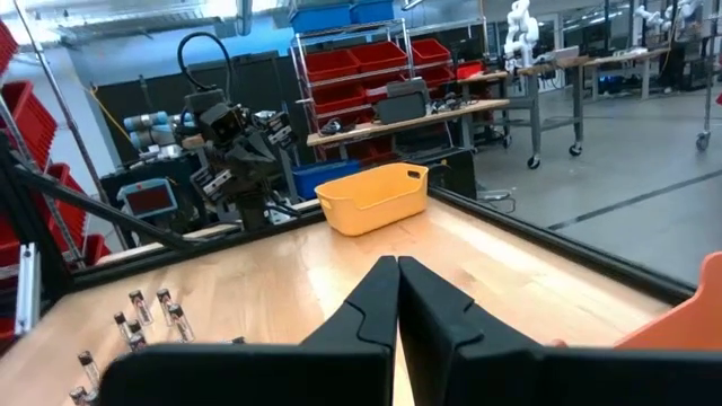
Of the surface at (467, 279) and the surface at (170, 283), the more distant from the viewpoint is the surface at (170, 283).
The estimated depth of the surface at (693, 20) from the camera is 4.6 meters.
Looking at the surface at (533, 160) and the surface at (487, 327), what sits nearer the lens is the surface at (487, 327).
Measured from the camera, the farther of the surface at (181, 199) and the surface at (442, 29) is the surface at (442, 29).
The surface at (181, 199) and the surface at (170, 283) sit about 2.3 meters from each other.
From the surface at (487, 327) to the surface at (533, 160) it is 3.9 meters.
The real-world distance between the surface at (467, 279) and the surface at (442, 29) is approximately 4.5 meters.
